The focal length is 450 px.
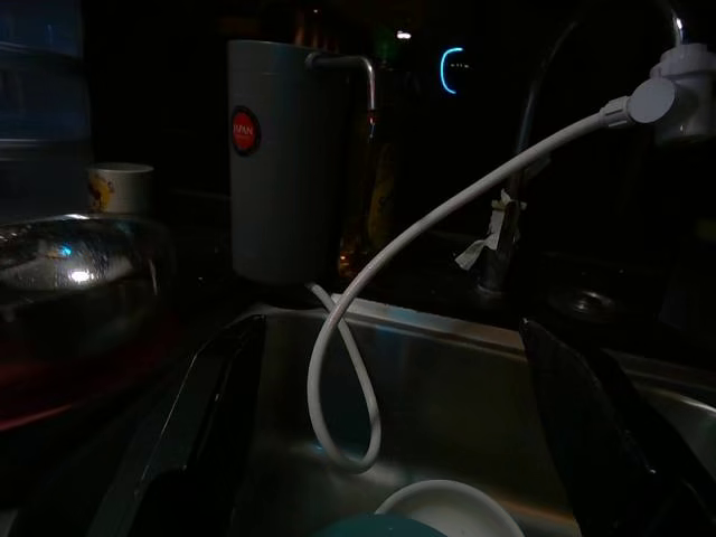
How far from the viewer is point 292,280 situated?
49.1cm

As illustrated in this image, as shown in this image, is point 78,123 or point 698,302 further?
point 78,123

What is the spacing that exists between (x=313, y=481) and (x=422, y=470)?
0.117 meters

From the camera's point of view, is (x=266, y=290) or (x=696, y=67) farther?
(x=266, y=290)

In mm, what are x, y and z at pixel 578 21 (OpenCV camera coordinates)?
(188, -206, 386)

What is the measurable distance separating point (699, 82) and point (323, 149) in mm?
299

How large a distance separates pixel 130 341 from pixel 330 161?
0.842 feet

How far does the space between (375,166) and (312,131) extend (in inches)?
3.23

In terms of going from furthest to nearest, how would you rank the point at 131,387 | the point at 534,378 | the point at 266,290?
the point at 266,290, the point at 131,387, the point at 534,378

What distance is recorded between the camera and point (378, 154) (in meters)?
0.480

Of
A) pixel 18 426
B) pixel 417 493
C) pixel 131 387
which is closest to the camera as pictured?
pixel 18 426

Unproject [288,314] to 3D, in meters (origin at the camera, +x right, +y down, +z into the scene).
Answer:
(-0.077, 0.057, 0.491)

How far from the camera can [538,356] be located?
0.098 m

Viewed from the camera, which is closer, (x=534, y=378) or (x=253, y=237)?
(x=534, y=378)

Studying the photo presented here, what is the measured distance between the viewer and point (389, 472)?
485 mm

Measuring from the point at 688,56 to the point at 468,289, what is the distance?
298 millimetres

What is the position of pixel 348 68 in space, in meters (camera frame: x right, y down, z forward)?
(-0.008, -0.157, 0.366)

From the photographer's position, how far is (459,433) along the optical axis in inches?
18.65

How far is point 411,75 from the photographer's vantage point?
20.81 inches

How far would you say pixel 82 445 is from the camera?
26.3 centimetres

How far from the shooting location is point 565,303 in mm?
500

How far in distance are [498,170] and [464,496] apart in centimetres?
29.5

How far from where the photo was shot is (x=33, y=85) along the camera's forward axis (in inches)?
20.64
